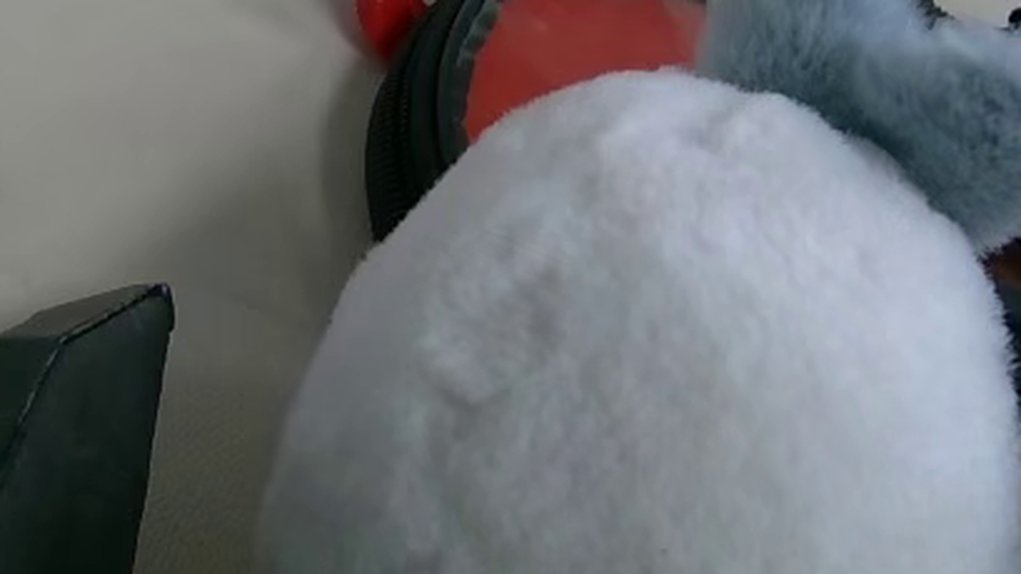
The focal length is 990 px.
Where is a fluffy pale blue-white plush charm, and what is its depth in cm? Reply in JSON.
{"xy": [660, 415], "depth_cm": 6.4}
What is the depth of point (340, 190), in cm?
15.2
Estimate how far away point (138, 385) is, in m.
0.090
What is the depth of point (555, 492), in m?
0.063
